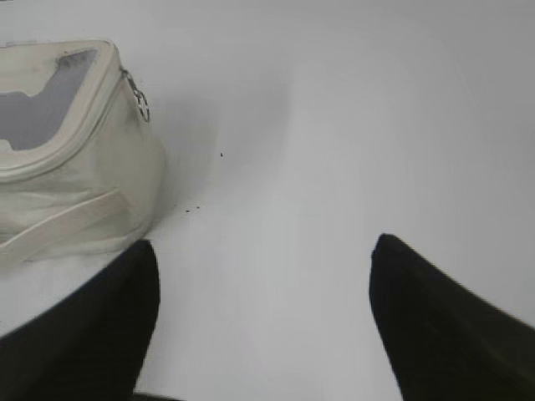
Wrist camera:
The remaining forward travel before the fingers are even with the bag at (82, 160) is 17.3 cm.
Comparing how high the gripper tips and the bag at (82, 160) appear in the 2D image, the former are lower.
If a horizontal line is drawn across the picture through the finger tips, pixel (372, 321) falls below it.
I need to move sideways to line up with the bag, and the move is 12.4 cm to the left.
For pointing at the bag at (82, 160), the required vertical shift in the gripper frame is down.
